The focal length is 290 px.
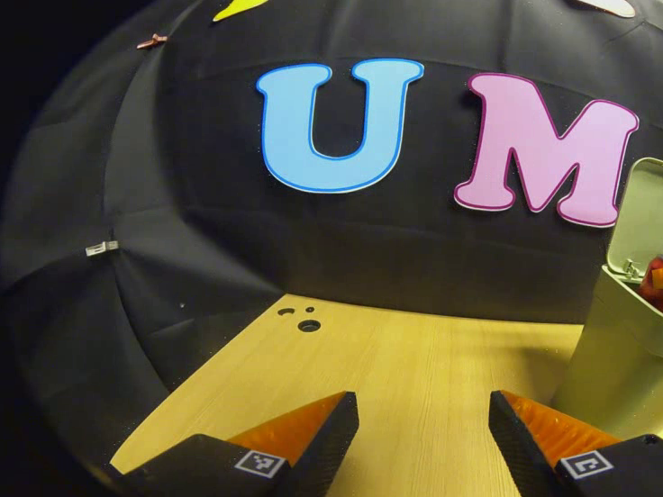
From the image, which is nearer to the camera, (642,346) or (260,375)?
(642,346)

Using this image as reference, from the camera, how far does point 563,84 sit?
0.310m

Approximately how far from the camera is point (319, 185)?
546 mm

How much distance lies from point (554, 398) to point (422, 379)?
252mm

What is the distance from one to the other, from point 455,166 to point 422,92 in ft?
0.544

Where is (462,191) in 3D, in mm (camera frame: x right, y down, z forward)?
(227, -121, 467)

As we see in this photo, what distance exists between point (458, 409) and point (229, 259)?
634 mm

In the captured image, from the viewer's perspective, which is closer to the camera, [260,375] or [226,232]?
[260,375]

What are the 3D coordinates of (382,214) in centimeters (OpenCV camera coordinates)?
(9.5, -7.4, 54.4)

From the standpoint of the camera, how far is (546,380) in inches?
14.57

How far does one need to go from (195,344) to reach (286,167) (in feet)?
1.933

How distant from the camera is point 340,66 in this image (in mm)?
439

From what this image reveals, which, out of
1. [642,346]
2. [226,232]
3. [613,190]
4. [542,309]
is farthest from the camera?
[226,232]

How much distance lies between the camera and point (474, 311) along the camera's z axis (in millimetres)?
582

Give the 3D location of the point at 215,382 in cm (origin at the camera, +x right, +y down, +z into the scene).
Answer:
(-24.5, 27.4, 47.5)

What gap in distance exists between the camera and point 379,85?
0.434 meters

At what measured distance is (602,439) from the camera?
0.156 ft

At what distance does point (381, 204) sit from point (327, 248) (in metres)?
0.163

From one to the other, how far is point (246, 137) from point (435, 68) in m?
0.391

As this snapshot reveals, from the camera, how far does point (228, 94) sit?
0.525 metres

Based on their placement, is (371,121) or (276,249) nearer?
(371,121)

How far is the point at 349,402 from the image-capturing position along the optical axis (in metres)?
0.134

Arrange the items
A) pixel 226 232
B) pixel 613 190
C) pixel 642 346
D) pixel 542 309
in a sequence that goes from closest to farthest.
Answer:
pixel 642 346
pixel 613 190
pixel 542 309
pixel 226 232
